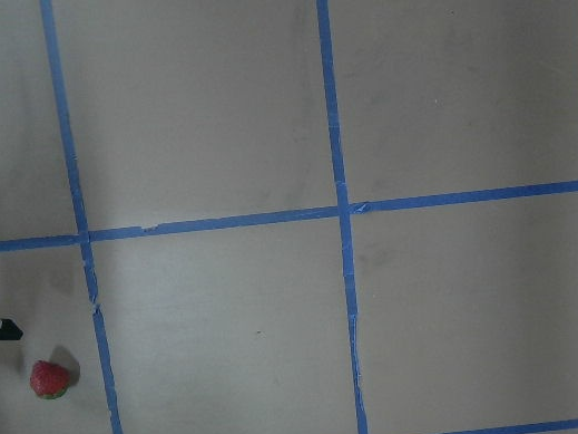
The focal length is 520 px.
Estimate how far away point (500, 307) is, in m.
0.502
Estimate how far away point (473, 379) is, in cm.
51.5
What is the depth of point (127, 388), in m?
0.508
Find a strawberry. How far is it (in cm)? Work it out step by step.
Location: (49, 378)
Edges: (45, 398), (53, 364)
Apparent size = sqrt((53 - 45)^2 + (398 - 364)^2) = 35 px
Real size: about 3.2 cm
Distance from the camera = focal length * real size / apparent size = 520 * 3.2 / 35 = 47.5 cm
